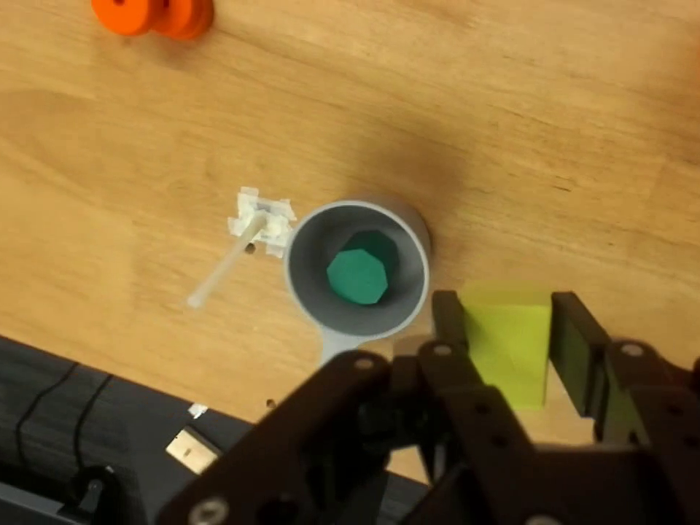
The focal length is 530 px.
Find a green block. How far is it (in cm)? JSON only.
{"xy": [361, 268], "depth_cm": 32.3}
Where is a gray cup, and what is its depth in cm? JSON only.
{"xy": [351, 323], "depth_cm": 32.8}
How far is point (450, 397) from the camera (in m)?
0.100
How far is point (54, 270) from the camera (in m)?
0.412
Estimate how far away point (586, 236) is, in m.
0.336
